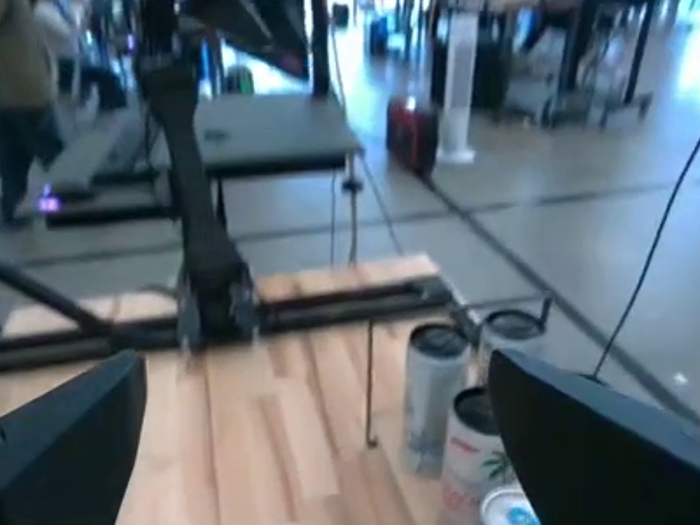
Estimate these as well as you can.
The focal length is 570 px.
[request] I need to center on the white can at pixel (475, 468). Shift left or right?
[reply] right
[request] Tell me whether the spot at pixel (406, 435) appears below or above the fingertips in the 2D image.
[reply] below
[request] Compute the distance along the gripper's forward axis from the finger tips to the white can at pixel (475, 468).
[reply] 267 mm
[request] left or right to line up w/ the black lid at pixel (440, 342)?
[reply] right
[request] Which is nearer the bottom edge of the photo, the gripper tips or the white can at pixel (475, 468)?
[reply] the white can at pixel (475, 468)
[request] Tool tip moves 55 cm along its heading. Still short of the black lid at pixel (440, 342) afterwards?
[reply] no
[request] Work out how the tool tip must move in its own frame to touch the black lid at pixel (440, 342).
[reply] right 147 mm, down 190 mm, forward 378 mm
